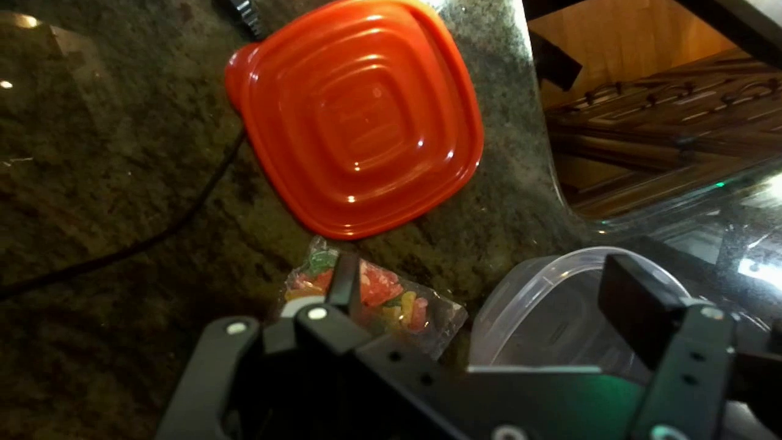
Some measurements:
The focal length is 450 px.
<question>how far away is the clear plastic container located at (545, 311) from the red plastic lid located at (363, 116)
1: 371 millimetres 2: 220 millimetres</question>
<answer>2</answer>
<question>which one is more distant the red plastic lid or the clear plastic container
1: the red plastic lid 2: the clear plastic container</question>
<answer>2</answer>
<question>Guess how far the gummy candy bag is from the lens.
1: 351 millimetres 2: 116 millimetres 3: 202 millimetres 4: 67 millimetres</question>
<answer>1</answer>
